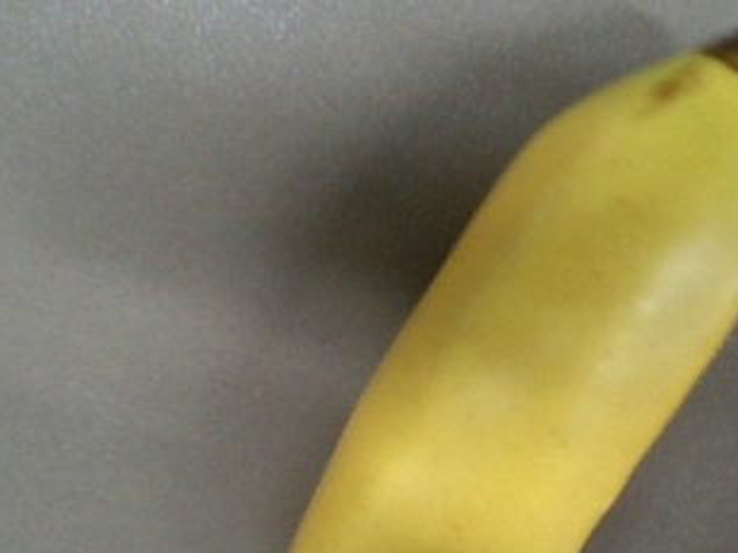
pixel (x=207, y=150) distance to camera ... 147 mm
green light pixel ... can't see any green light
farther of the yellow banana at (x=489, y=510) and pixel (x=131, y=46) ... pixel (x=131, y=46)
